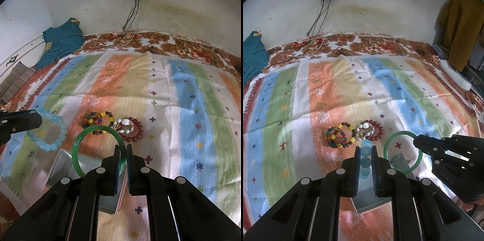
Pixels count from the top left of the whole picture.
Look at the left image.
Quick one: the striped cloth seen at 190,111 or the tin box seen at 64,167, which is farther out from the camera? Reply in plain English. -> That's the striped cloth.
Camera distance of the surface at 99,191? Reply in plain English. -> 6.6 centimetres or so.
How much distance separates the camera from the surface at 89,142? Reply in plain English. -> 28.7 centimetres, roughly.
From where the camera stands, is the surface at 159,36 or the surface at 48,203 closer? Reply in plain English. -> The surface at 48,203 is in front.
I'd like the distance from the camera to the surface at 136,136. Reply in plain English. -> Looks like 27.9 centimetres.
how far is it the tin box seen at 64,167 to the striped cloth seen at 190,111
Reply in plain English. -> 37.2 centimetres
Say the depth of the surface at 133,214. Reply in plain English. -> It's 16.3 centimetres away.
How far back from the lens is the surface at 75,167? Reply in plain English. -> It's 12.3 centimetres away.
